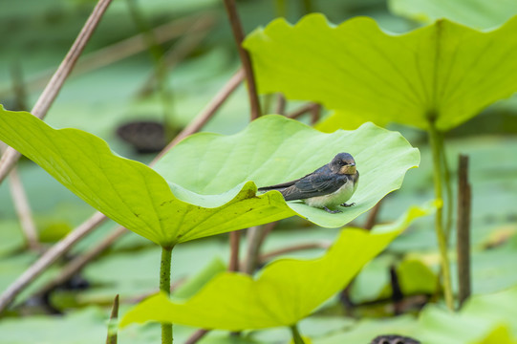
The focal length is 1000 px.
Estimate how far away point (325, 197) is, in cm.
129.4
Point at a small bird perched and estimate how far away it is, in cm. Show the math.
Location: (324, 184)
Edge pixels: (259, 190), (358, 175)
Size in pixels = √((358 − 259)² + (190 − 175)²) = 100 px
Physical size ≈ 12.9 cm
Distance = focal length × physical size ÷ size in pixels = 1000 × 12.9 ÷ 100 = 129.0 cm
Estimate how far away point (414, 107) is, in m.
1.527
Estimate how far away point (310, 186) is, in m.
1.291
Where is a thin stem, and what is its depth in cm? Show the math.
Location: (440, 217)
Edge pixels: (432, 123), (451, 309)
Size in pixels = √((451 − 432)² + (309 − 123)²) = 187 px
Physical size ≈ 29.2 cm
Distance = focal length × physical size ÷ size in pixels = 1000 × 29.2 ÷ 187 = 156.1 cm
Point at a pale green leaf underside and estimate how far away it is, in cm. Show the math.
Location: (275, 285)
Edge pixels: (123, 325), (427, 210)
Size in pixels = √((427 − 123)² + (325 − 210)²) = 325 px
Physical size ≈ 35.9 cm
Distance = focal length × physical size ÷ size in pixels = 1000 × 35.9 ÷ 325 = 110.5 cm
